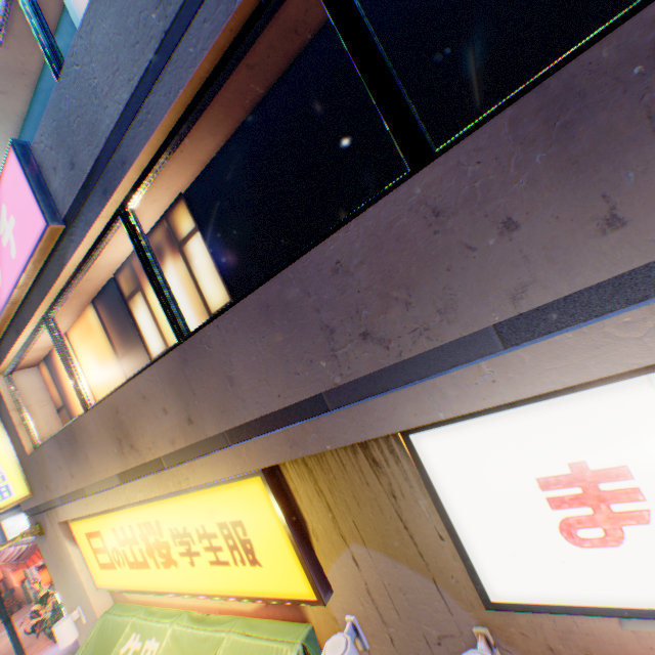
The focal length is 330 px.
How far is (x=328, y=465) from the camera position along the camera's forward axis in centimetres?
293

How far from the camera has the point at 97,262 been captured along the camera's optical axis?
13.9ft

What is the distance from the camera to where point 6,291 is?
475 centimetres

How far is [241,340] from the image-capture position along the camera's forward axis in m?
2.77

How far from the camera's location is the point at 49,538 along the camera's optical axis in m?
6.56

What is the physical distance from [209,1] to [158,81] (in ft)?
2.38

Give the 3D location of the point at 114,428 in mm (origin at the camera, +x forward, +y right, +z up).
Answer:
(4238, -2762, -1305)

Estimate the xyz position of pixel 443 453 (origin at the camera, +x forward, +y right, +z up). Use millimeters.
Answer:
(2191, 777, -846)

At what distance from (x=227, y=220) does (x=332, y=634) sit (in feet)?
14.4

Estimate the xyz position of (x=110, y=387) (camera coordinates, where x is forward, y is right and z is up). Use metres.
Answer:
(5.37, -3.56, -0.98)

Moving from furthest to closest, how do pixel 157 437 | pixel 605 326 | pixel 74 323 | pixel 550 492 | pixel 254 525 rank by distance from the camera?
1. pixel 74 323
2. pixel 157 437
3. pixel 254 525
4. pixel 550 492
5. pixel 605 326

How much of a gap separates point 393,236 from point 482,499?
177cm

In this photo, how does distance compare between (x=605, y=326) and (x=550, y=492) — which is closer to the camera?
(x=605, y=326)

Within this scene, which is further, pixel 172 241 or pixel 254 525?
pixel 172 241

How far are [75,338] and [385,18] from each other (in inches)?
247

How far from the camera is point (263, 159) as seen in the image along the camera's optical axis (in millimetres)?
3084

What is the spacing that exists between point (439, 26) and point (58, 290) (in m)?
5.14

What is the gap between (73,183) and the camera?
3588mm

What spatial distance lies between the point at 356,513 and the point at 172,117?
372 cm

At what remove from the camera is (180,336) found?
3.36 meters

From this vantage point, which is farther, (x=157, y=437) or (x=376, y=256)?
(x=157, y=437)

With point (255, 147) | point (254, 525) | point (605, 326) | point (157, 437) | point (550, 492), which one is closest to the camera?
point (605, 326)

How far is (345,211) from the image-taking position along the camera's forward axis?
2779 mm
